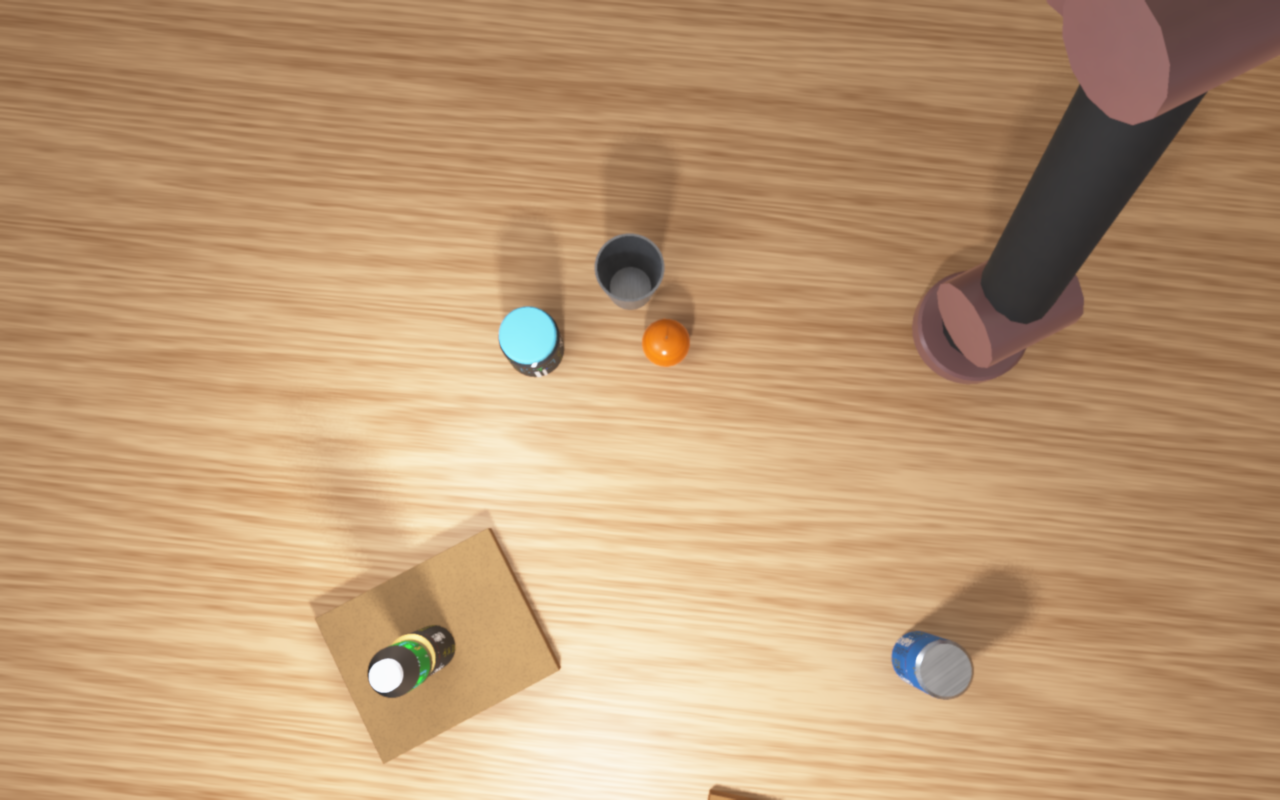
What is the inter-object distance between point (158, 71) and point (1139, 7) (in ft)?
4.011

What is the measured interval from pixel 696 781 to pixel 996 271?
0.696 metres

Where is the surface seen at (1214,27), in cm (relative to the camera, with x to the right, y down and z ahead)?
(36.6, -23.7, 66.1)

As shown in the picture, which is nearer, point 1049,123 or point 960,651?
point 960,651

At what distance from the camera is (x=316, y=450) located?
1320 mm

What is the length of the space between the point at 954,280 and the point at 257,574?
914 mm

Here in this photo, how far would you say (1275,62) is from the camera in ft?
4.551

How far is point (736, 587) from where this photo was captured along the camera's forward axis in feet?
4.251

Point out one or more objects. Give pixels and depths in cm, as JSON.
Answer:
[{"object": "can", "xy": [933, 664], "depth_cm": 116.4}, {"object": "cup", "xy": [629, 270], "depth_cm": 134.7}]

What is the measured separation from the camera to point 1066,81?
1384mm

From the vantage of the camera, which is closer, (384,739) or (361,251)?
(384,739)

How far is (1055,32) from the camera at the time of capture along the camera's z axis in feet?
4.572

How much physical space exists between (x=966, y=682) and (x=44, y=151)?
4.399 ft

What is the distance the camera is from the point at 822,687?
127.9cm

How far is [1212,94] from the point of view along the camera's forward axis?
1381mm

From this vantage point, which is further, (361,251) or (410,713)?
(361,251)

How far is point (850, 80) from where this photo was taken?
4.545ft

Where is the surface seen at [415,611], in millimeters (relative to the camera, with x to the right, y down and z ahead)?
(-273, 257, 1261)
